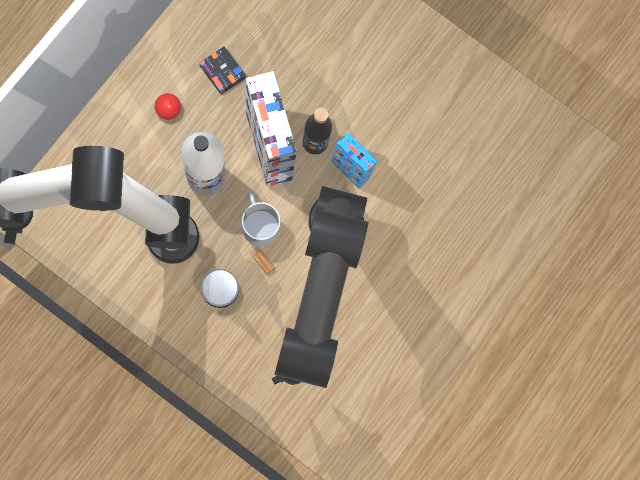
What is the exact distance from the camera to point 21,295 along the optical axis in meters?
3.279

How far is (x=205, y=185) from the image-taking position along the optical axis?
2.601m

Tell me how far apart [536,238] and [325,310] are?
0.703 metres

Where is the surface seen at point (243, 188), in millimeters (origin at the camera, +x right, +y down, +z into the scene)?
(-176, -119, 2715)

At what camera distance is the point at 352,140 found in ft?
8.451

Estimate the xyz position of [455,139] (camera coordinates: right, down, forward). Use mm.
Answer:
(318, -236, 2767)

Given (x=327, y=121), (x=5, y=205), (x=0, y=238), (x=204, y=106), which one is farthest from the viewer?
(x=0, y=238)

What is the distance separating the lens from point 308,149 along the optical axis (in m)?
2.713

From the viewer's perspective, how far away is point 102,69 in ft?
9.722

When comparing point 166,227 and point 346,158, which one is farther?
point 346,158

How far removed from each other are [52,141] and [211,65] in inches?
20.55

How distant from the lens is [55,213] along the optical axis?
2678 mm

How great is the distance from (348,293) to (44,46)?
86.3 centimetres

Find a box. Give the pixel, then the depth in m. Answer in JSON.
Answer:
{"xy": [222, 70], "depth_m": 2.733}

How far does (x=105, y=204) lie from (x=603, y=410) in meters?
1.790

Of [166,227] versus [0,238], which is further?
[0,238]

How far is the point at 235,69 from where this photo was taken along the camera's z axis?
273.5 centimetres

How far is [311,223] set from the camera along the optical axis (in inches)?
105.29
